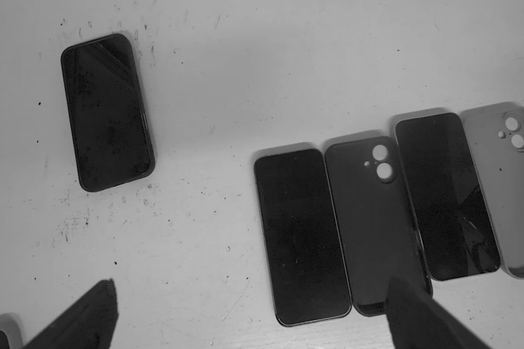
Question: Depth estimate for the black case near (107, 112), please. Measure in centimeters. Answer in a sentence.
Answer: The photo places the black case near (107, 112) at a depth of 28.9 cm.

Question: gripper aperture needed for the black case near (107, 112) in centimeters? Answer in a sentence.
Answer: The real width of the black case near (107, 112) is roughly 7.6 cm.

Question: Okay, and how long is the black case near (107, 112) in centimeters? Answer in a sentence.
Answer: Taking its longest dimension, the black case near (107, 112) measures about 15.1 cm.

